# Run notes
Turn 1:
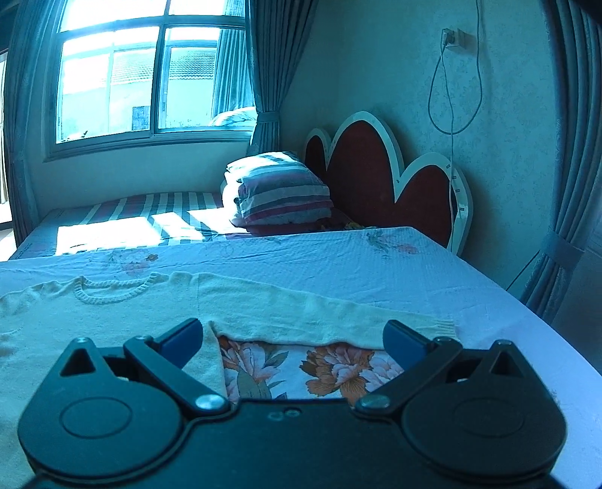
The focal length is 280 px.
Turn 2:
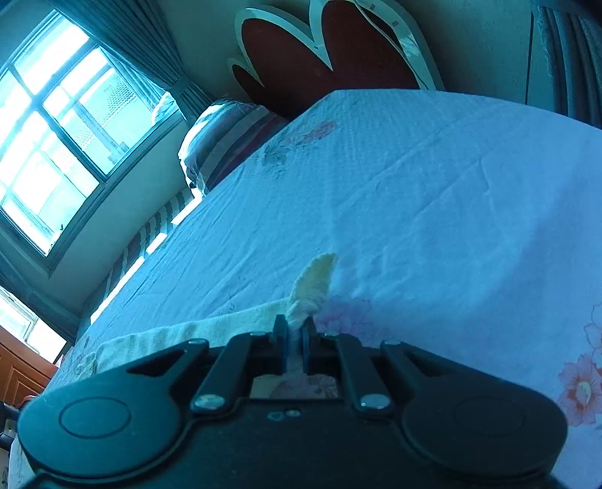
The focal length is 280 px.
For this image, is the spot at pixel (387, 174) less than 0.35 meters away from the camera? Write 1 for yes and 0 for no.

1

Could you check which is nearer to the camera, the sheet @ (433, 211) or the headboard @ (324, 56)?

The sheet

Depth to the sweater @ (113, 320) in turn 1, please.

0.34 meters

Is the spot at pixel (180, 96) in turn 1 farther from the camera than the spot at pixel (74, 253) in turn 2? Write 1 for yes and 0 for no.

1

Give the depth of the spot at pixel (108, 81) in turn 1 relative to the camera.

1.39 meters

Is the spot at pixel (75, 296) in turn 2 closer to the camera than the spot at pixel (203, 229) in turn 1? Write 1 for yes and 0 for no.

0

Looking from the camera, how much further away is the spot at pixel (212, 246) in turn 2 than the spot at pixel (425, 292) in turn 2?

0.18 meters

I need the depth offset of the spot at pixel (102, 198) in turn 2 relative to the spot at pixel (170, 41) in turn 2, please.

0.31 meters

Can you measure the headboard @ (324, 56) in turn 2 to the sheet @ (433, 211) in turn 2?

0.84 meters

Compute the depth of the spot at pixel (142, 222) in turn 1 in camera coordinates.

1.34 meters

